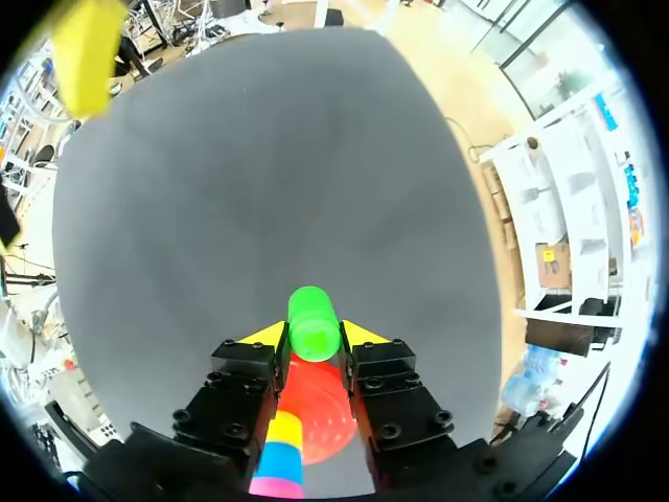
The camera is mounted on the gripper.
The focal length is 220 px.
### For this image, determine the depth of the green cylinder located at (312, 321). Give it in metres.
About 0.098 m.

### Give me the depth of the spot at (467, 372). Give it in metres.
The camera is 0.218 m from the spot at (467, 372).

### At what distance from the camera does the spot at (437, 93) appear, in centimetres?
It's about 109.9 cm away.

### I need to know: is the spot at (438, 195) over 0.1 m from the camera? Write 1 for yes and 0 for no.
1

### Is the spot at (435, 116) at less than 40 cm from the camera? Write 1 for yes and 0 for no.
1

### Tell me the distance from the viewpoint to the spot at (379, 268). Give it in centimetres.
21.5 cm.

